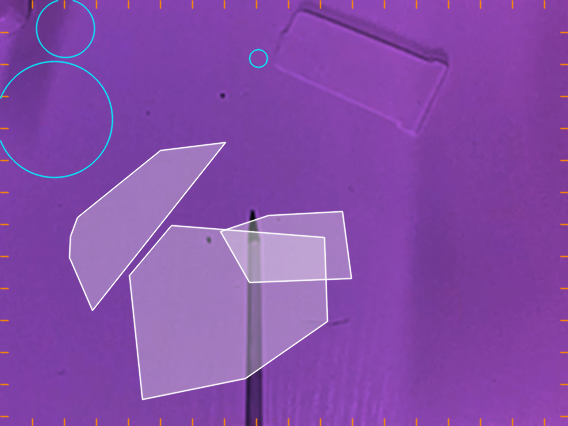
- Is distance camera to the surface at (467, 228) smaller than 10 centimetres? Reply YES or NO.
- NO
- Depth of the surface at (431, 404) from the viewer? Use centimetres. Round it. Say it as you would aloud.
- twenty-three centimetres
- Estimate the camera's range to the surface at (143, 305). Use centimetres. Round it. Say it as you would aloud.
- twenty-seven centimetres
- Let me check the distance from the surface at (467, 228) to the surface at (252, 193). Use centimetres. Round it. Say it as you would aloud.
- eight centimetres
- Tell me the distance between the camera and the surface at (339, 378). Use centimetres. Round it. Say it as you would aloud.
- twenty-four centimetres
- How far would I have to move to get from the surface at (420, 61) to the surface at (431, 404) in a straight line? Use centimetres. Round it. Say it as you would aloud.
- twelve centimetres
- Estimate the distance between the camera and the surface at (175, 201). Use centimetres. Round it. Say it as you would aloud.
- twenty-seven centimetres
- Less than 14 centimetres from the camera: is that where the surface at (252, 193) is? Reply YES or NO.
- NO
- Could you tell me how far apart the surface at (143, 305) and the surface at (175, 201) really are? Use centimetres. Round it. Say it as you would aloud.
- four centimetres
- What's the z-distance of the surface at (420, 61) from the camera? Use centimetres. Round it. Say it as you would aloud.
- twenty-four centimetres
